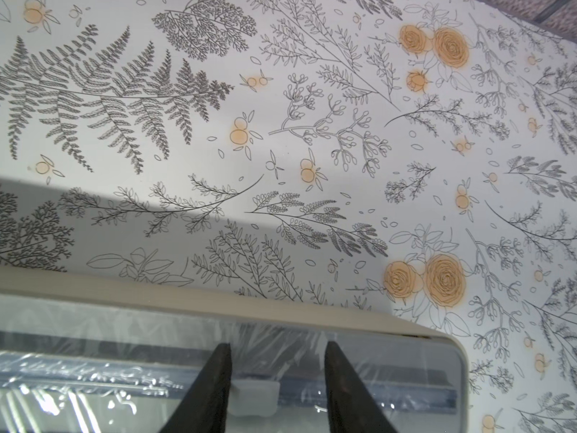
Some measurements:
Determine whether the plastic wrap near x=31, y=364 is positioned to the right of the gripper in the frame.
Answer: Nope.
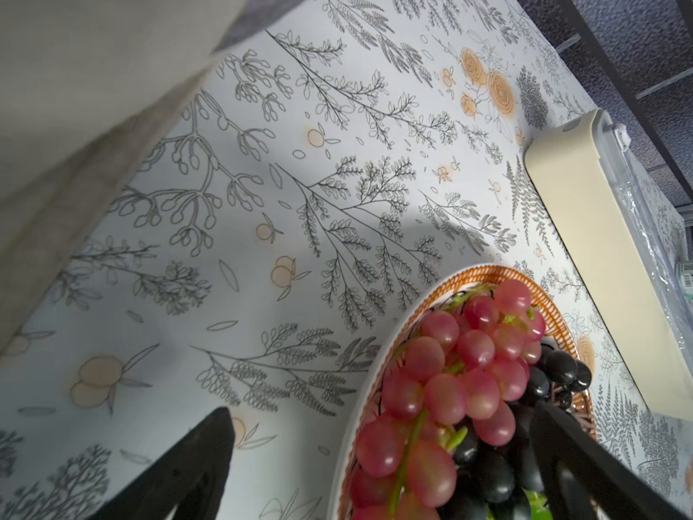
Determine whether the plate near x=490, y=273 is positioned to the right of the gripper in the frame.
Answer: Yep.
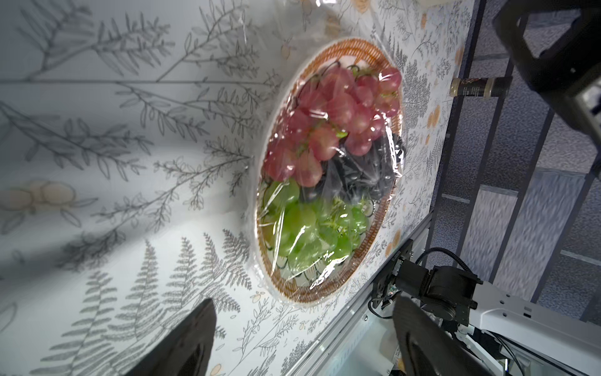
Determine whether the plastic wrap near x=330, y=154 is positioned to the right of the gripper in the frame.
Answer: Yep.
